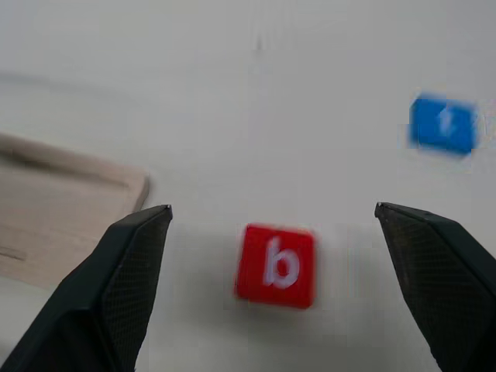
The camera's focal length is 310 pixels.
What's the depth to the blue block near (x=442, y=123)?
0.174 m

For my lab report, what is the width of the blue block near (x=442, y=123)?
0.036 m

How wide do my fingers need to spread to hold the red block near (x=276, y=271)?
0.031 m

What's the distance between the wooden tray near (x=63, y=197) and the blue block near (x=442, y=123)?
0.206 m

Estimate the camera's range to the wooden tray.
0.143 m

